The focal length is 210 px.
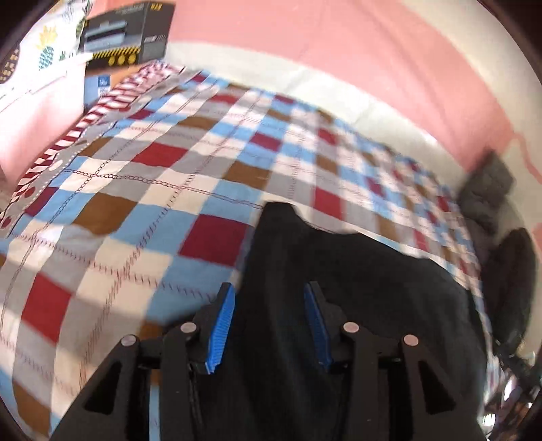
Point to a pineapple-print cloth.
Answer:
(41,51)

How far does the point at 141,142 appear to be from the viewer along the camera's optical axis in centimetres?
30.3

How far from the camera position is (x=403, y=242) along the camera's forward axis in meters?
0.402

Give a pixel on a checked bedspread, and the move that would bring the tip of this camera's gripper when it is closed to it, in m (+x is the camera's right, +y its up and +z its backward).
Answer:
(152, 190), offset (-0.161, 0.094, -0.125)

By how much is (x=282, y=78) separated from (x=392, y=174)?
0.507 metres

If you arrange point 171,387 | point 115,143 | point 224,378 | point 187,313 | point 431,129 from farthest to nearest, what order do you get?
point 431,129, point 115,143, point 187,313, point 224,378, point 171,387

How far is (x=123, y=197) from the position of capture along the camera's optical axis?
9.09 inches

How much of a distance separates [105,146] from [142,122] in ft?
0.342

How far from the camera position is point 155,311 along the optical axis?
0.568 feet

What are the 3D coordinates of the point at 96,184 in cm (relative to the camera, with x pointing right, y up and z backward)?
(-25.5, 7.2, -22.4)

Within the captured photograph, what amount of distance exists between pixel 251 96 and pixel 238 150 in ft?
0.959

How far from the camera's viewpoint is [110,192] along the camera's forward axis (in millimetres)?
227

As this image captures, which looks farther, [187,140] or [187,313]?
[187,140]

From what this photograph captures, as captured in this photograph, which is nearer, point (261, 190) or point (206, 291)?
point (206, 291)

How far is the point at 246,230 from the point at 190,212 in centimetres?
7.6

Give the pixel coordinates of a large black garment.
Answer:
(356, 271)

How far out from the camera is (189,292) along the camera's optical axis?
198 mm

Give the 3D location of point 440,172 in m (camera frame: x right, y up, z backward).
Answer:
(0.838, 0.295, -0.723)

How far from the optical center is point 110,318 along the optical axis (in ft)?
0.486

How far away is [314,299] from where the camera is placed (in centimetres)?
9.8
